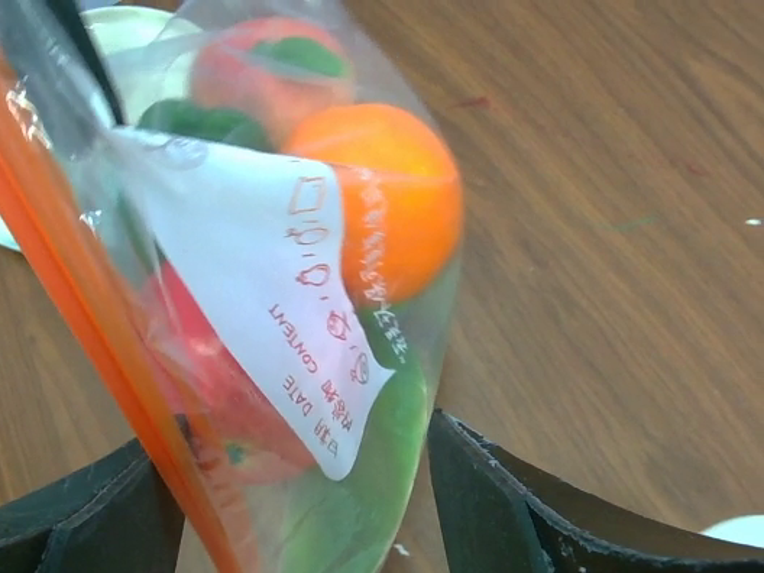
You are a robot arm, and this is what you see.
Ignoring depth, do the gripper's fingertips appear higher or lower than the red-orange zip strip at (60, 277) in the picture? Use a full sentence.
The gripper's fingertips are lower in the picture.
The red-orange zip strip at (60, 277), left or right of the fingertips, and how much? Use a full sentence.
For the fingers to line up with the red-orange zip strip at (60, 277), the hand should shift 4.2 cm to the left.
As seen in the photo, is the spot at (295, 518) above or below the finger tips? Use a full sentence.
The spot at (295, 518) appears below the finger tips in the photo.
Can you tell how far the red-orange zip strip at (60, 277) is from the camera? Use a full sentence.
The distance between the lens and the red-orange zip strip at (60, 277) is 9.5 cm.
